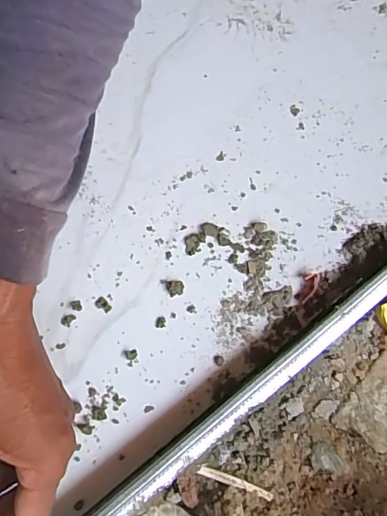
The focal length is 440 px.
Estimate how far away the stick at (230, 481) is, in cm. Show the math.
Edge pixels: (198, 468), (273, 497)
Real span ≈ 6.7 cm
Span in pixels = √((273 − 198)² + (497 − 468)²) = 80 px
Depth = focal length × real span ÷ span in pixels = 440 × 6.7 ÷ 80 = 36.9 cm
